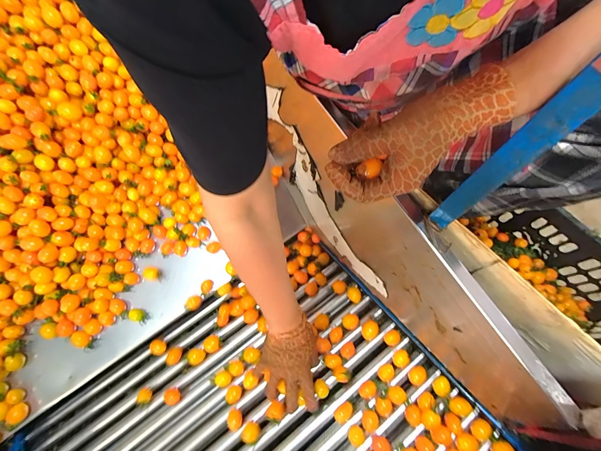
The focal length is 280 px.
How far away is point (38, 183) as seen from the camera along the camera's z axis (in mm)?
458

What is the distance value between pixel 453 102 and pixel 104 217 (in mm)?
587

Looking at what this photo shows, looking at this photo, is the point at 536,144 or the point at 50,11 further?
the point at 50,11

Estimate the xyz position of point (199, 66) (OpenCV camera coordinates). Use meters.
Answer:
(-0.056, -0.087, 0.151)

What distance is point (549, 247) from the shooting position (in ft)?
2.266

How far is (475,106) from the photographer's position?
204 mm

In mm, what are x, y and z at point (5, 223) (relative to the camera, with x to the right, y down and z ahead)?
(-477, -3, 446)

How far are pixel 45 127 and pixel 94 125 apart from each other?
68mm

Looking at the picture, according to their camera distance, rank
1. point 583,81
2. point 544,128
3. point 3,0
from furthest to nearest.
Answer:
point 3,0, point 544,128, point 583,81

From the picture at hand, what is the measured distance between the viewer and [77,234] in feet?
1.641

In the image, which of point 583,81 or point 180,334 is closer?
point 583,81

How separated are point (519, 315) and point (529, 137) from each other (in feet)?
0.906

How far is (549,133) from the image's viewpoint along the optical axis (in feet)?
0.662

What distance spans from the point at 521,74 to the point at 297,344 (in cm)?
38.1

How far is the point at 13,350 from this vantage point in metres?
0.455

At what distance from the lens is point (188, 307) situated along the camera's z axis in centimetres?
50.5

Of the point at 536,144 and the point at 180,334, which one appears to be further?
the point at 180,334

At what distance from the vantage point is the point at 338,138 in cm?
47.7

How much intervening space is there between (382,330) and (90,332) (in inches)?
20.11

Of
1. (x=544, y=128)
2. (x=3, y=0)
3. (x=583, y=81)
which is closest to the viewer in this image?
(x=583, y=81)

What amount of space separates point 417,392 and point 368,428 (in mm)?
92

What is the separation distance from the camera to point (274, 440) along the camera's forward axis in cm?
42.7

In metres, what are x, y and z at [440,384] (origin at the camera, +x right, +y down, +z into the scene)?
(0.211, 0.239, 0.416)
